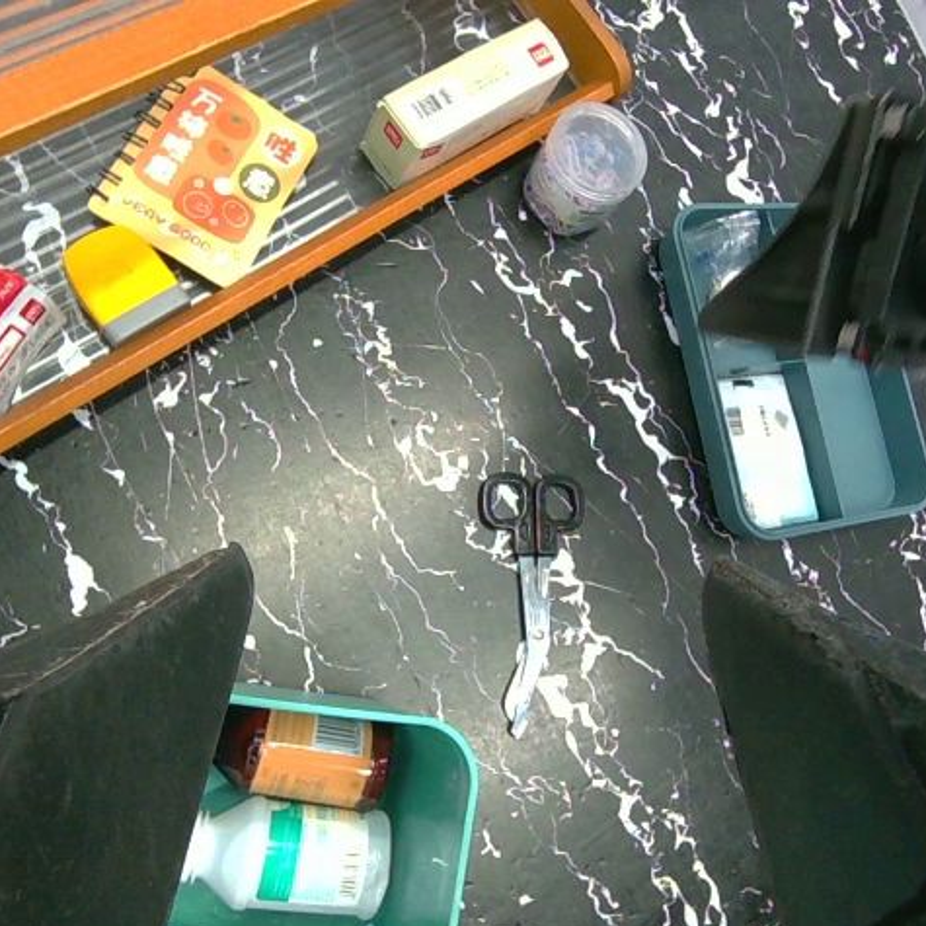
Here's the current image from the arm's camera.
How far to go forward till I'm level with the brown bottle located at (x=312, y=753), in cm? 3.9
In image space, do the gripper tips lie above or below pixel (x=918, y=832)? above
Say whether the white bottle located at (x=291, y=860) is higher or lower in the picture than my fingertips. lower
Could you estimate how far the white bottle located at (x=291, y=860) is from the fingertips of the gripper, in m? 0.241
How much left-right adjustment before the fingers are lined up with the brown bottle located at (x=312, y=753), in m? 0.072 left
